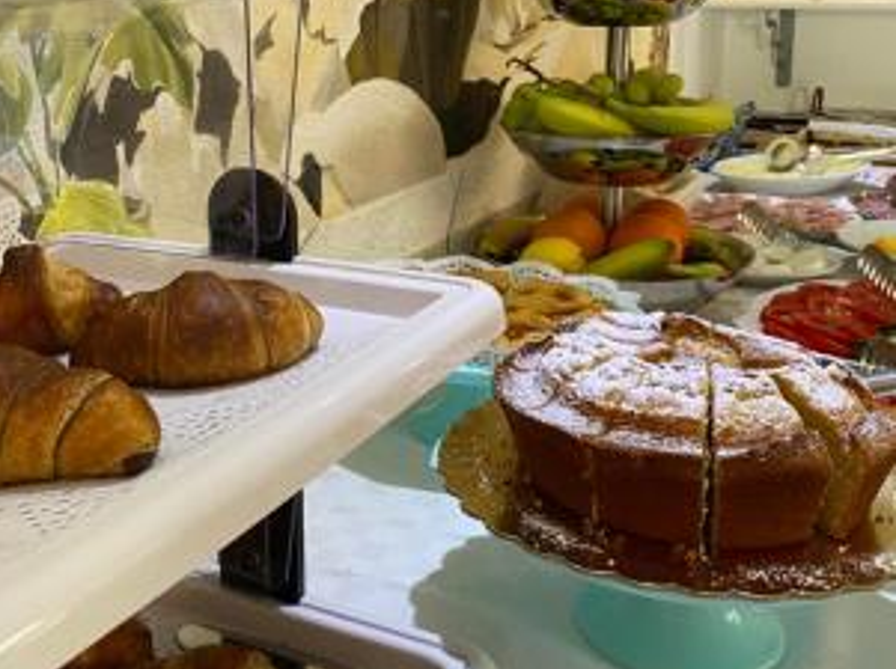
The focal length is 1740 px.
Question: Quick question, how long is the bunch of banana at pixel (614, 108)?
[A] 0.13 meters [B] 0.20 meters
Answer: B

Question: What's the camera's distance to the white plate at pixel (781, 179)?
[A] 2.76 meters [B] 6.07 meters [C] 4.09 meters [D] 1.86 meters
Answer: D

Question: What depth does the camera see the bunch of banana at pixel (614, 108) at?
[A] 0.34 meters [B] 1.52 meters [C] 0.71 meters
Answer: B

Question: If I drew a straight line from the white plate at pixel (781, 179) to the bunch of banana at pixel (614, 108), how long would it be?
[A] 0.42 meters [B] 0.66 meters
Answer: A

